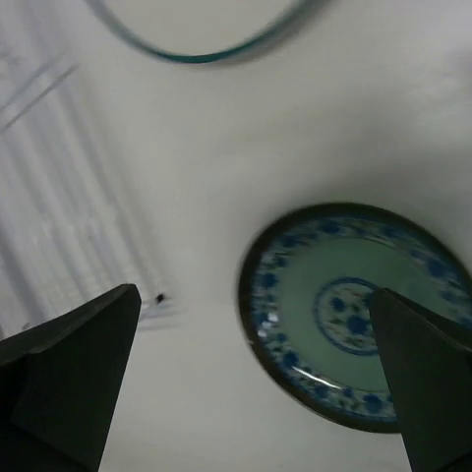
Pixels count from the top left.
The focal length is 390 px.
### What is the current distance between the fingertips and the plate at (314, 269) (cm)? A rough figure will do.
11 cm

